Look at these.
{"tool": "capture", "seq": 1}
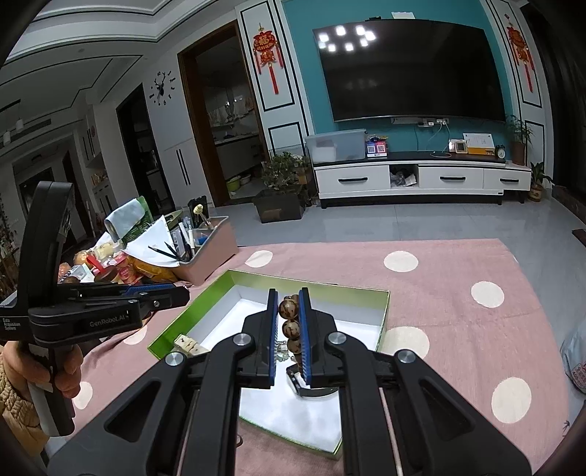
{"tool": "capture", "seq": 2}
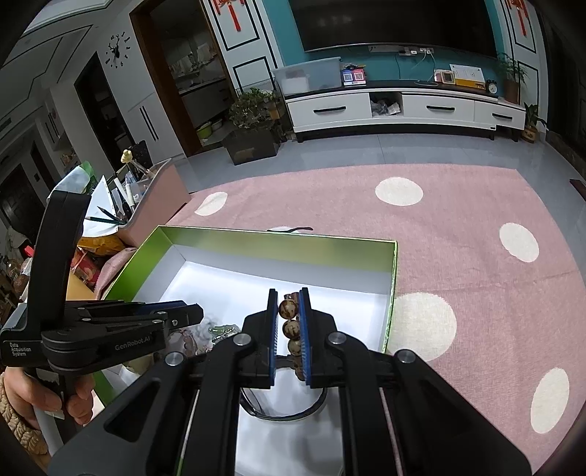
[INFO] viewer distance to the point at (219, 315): 23 cm
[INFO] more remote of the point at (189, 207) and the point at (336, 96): The point at (336, 96)
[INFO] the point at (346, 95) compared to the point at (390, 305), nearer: The point at (390, 305)
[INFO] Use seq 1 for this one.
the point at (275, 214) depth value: 190 cm
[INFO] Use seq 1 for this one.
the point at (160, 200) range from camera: 362 cm
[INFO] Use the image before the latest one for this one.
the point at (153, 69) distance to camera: 197 cm
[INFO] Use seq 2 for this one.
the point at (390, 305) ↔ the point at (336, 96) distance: 160 cm
